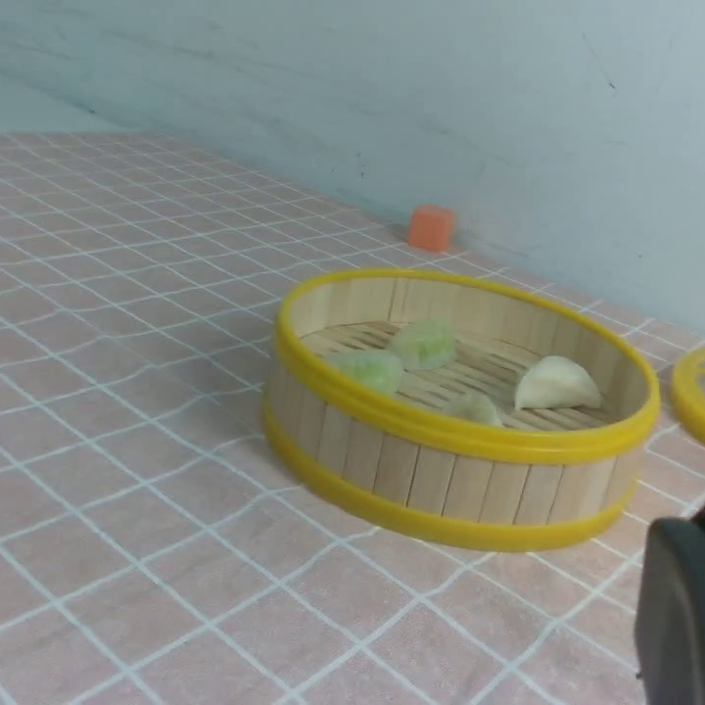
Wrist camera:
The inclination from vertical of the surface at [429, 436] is 9°.
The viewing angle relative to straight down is 66°.
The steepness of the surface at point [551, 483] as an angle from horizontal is 88°.
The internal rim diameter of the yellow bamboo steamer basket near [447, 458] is 20.2cm.
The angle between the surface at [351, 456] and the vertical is 1°.
